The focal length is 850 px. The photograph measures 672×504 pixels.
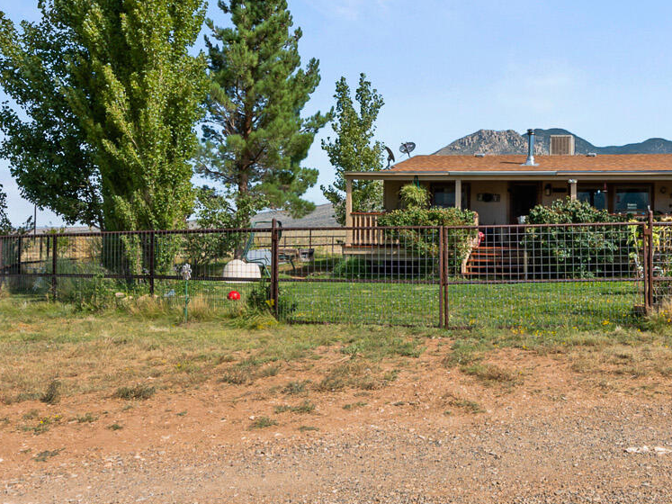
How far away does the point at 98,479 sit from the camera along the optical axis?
6.64 metres

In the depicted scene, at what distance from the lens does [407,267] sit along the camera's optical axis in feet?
59.2

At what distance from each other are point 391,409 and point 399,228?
9.41m

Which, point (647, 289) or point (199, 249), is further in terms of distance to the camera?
point (199, 249)

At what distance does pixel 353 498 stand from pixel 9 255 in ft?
54.1

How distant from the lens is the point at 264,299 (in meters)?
14.3

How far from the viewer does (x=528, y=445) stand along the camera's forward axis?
6609mm

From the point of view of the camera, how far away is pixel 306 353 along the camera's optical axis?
35.5 ft

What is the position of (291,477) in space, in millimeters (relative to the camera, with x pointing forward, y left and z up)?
(6259, 262, -1593)

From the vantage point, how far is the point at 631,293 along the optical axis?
1355 cm

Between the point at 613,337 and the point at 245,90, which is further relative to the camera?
the point at 245,90

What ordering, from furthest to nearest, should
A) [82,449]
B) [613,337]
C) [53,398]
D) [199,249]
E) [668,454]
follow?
[199,249], [613,337], [53,398], [82,449], [668,454]

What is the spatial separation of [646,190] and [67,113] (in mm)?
18002

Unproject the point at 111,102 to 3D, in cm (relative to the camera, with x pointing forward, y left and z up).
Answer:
(1920, 443, 313)

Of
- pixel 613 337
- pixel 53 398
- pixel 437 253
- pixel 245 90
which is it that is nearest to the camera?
pixel 53 398

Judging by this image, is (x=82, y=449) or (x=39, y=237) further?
(x=39, y=237)

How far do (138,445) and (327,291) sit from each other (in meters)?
9.49

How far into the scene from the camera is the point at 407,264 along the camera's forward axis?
17.8 metres

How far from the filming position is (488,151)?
4240 centimetres

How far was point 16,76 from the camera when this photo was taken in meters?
23.1

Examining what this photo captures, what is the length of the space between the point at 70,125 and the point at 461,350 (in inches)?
599

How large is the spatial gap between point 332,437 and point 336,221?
3039cm

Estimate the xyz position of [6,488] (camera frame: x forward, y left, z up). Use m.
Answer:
(6.55, 2.16, -1.62)
